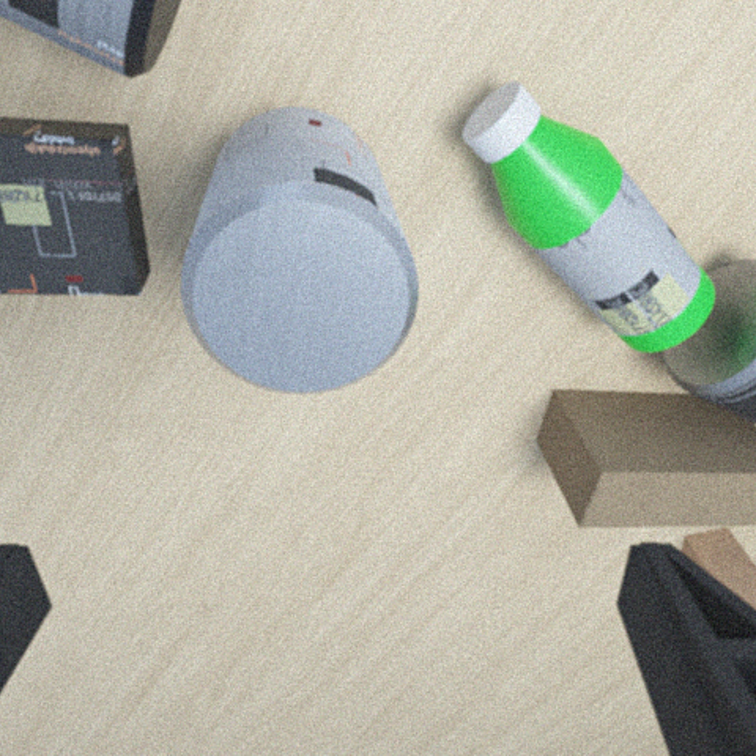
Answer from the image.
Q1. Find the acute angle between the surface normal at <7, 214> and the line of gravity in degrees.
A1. ~0°

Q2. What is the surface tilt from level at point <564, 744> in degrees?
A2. ~0°

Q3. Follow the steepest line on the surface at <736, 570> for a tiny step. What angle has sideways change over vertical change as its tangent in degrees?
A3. ~0°

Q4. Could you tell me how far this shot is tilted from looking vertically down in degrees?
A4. ~35°

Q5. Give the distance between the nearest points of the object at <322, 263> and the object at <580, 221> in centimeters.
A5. ~3.7 centimetres

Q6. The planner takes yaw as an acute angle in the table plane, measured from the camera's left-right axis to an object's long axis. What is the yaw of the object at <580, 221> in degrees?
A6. ~43°

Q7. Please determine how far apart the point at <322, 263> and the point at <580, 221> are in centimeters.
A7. ~12.3 centimetres

